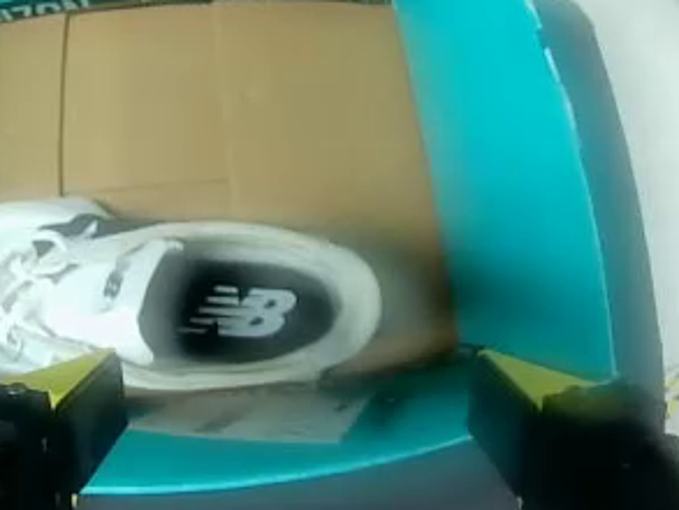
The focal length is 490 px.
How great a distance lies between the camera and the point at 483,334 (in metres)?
0.301

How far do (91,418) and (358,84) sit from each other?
11.76 inches

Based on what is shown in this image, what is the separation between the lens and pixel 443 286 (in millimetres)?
333

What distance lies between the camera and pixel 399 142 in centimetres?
33.7

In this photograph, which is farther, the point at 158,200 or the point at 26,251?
the point at 158,200

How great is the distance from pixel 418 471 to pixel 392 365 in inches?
3.39

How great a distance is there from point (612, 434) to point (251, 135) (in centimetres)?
29.0

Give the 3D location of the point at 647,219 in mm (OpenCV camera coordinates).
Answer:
(1006, -78, 1366)

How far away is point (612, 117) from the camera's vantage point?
406 mm

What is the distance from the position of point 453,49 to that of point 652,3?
195.1 centimetres

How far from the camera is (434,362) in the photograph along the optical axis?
32.1 cm

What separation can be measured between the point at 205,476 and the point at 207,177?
20.4 cm

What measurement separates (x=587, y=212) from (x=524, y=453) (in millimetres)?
143

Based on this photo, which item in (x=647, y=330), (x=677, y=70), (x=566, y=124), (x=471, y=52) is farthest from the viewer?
(x=677, y=70)

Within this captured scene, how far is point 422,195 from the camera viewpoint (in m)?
0.337

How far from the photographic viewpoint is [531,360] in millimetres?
247

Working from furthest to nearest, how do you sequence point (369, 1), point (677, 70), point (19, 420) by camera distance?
point (677, 70), point (369, 1), point (19, 420)

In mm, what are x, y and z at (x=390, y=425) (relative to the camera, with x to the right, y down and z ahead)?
(22, 71, 194)

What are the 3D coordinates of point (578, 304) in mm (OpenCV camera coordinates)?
(111, 26, 209)

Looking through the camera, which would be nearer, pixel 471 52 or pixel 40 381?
pixel 40 381

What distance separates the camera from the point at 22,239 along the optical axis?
0.210 meters

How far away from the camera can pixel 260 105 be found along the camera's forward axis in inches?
12.51

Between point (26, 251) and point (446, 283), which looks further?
point (446, 283)
